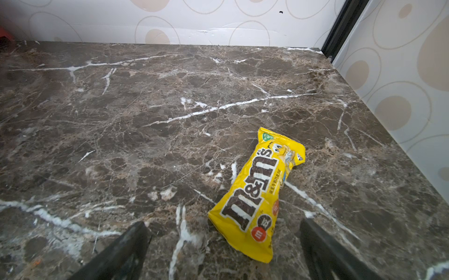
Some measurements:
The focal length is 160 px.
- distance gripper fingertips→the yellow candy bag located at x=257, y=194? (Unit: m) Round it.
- 0.06 m
